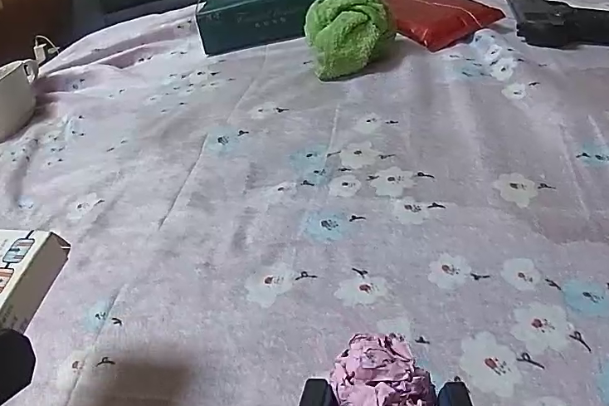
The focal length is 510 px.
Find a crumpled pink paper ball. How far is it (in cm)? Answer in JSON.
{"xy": [382, 393], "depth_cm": 11.0}
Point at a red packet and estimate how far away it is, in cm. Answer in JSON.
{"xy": [440, 17], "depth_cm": 41.6}
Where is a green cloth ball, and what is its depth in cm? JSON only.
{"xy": [349, 23], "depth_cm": 35.6}
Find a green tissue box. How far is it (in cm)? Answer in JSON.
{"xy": [266, 11], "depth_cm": 44.7}
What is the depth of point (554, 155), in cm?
26.7
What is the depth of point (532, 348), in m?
0.179
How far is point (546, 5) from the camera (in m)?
0.421
